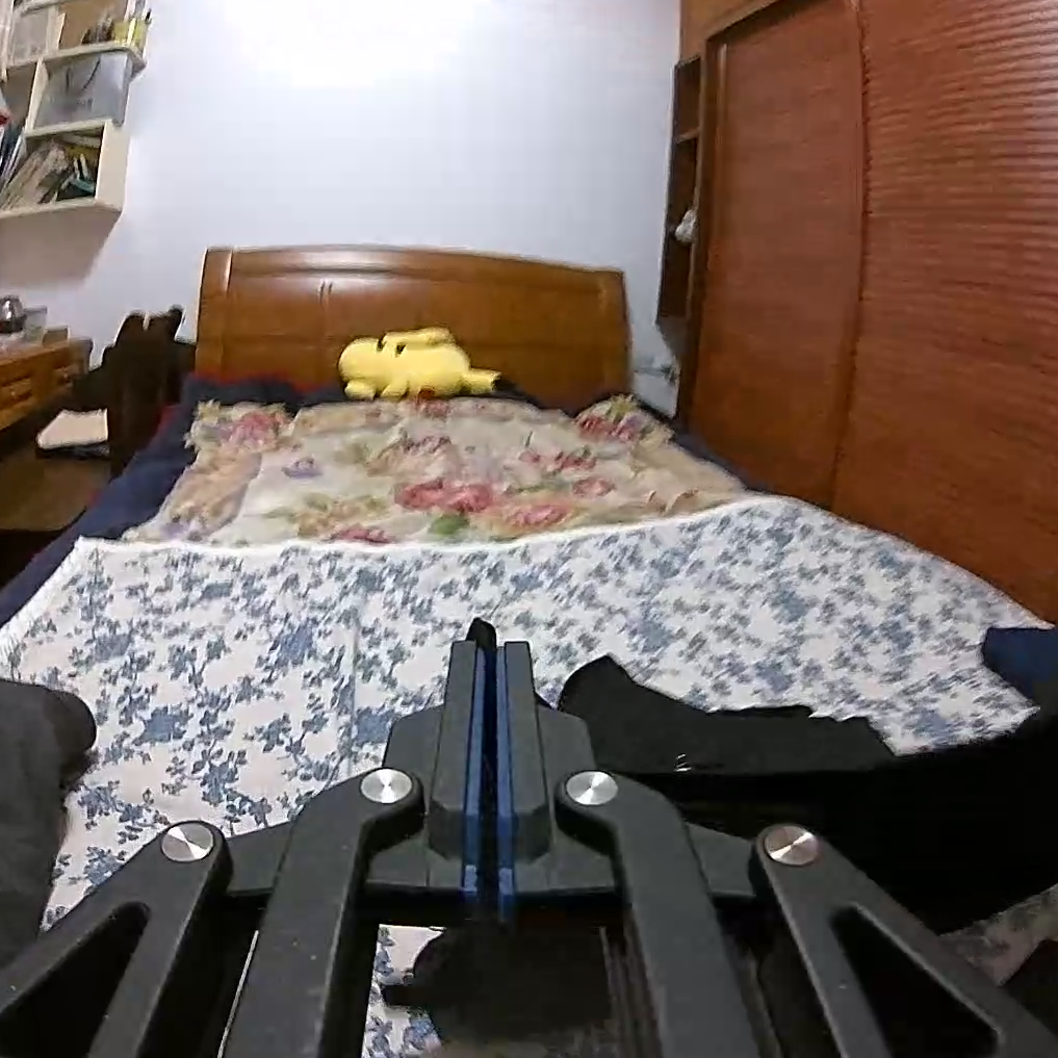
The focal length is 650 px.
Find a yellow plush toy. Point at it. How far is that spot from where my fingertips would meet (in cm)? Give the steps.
Where the fingertips would meet: pixel (491, 674), depth: about 13.1 cm
Yellow plush toy: pixel (394, 365), depth: about 185.9 cm
Forward = object depth - fingertip depth = 185.9 - 13.1 = 172.8 cm
Right of the fingertips: about -28.8 cm
Down from the fingertips: about -45.0 cm
Total distance = sqrt(forward^2 + right^2 + down^2) = sqrt(172.8^2 + (-28.8)^2 + (-45.0)^2) = 180.9 cm
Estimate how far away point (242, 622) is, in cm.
71.3
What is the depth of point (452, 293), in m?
2.054
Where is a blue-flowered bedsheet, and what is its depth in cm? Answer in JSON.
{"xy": [244, 679], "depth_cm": 61.5}
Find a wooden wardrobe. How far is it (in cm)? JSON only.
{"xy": [914, 290], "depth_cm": 104.4}
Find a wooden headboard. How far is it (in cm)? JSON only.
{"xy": [279, 309], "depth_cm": 193.0}
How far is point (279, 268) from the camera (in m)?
1.933
